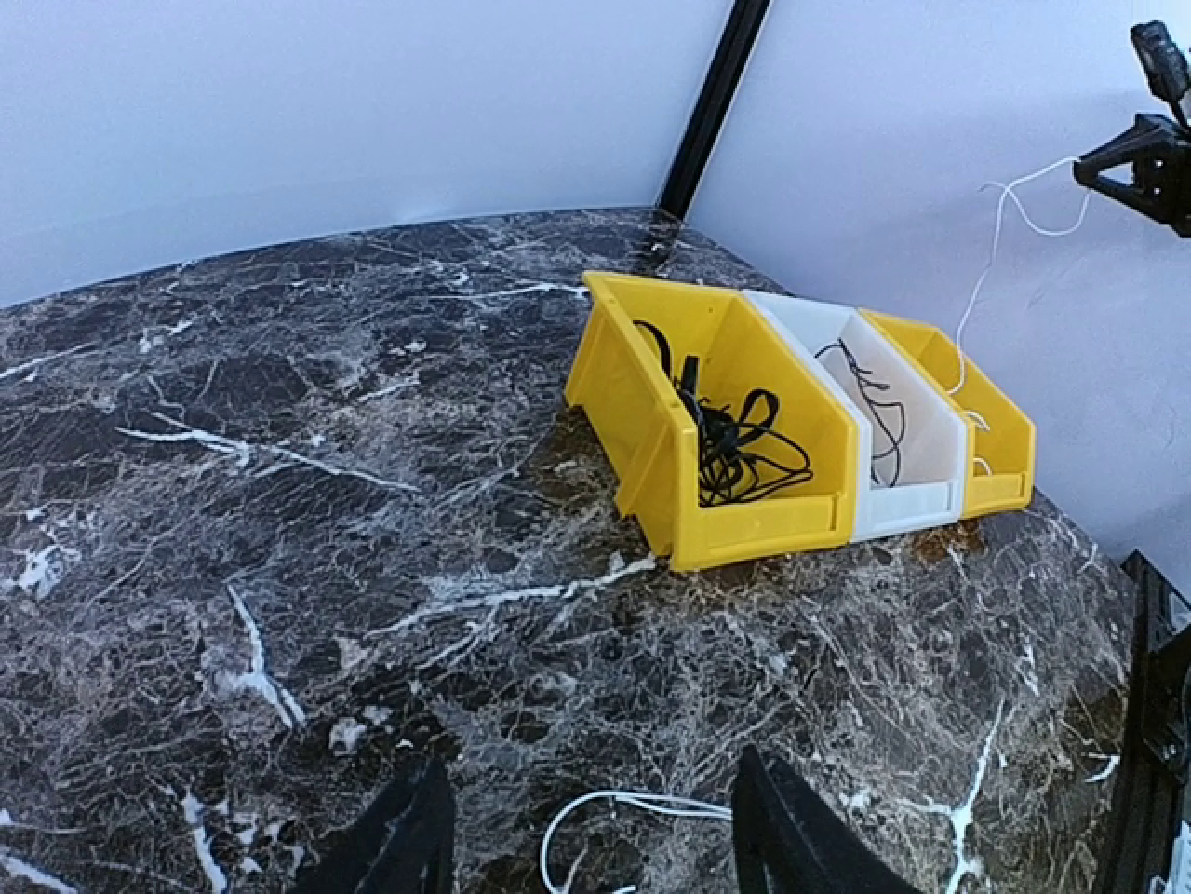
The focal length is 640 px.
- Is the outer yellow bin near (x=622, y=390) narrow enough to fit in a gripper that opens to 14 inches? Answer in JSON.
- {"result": true}
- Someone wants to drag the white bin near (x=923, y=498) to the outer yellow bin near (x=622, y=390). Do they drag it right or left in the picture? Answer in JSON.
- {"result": "left"}
